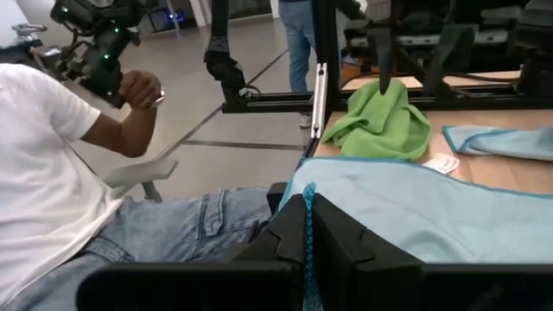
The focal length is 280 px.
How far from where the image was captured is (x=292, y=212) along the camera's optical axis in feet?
0.281

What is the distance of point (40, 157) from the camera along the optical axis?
2.027 feet

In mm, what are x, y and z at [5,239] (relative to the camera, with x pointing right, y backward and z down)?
(-560, -570, 169)

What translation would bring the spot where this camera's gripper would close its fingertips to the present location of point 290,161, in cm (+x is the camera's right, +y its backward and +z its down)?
(7.6, -177.3, 1.1)

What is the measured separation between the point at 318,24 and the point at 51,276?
72.0cm

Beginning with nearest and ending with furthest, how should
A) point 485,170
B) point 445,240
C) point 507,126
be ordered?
point 445,240
point 485,170
point 507,126

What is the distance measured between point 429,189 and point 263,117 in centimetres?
226.7

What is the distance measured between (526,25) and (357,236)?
0.333m

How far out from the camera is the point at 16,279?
21.96 inches

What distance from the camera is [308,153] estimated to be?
19.64 inches

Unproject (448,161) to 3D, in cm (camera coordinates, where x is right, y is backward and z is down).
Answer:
(25.0, -40.8, 0.5)

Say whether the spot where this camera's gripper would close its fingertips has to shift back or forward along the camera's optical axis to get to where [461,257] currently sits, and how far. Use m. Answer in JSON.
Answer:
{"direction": "forward", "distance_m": 0.158}

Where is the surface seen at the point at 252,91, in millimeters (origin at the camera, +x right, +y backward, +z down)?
(-63, -704, -167)

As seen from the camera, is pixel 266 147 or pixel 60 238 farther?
pixel 266 147

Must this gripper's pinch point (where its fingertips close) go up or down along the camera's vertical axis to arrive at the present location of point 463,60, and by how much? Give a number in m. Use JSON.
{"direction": "up", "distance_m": 0.129}

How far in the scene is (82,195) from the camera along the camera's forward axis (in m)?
0.683

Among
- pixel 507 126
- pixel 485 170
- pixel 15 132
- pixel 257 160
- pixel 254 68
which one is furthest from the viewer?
pixel 254 68

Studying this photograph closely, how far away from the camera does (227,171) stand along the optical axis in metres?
1.952

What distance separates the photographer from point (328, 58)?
1.786ft

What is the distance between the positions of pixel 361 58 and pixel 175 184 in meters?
1.782

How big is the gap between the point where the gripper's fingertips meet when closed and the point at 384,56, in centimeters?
29.2

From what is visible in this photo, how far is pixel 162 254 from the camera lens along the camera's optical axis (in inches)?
24.44

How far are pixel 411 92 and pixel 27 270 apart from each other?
864mm

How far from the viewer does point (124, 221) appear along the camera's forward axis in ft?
2.211

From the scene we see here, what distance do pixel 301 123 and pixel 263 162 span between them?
0.556 meters

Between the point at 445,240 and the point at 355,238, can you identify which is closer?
the point at 355,238
